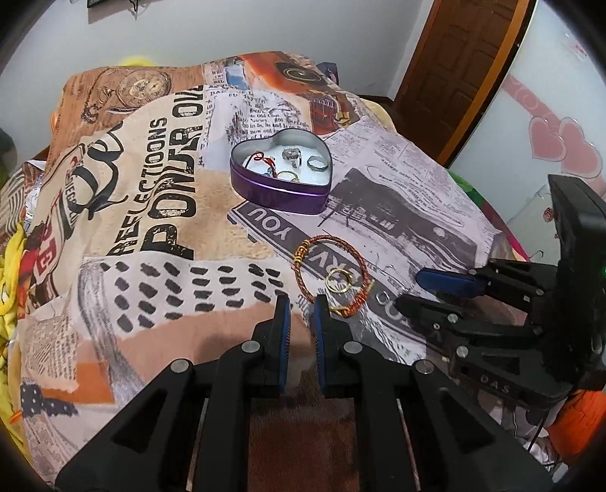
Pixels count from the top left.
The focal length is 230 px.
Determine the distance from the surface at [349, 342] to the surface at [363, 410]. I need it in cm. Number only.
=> 3.1
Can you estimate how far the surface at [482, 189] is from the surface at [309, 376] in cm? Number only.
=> 129.8
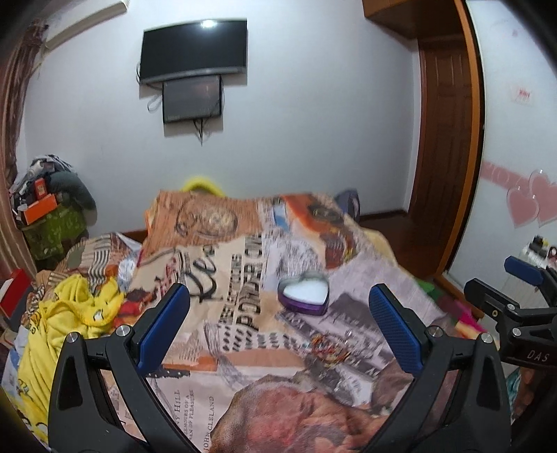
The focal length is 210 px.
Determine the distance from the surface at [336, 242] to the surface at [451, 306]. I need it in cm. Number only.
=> 35.8
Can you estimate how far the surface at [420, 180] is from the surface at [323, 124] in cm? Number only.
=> 121.4
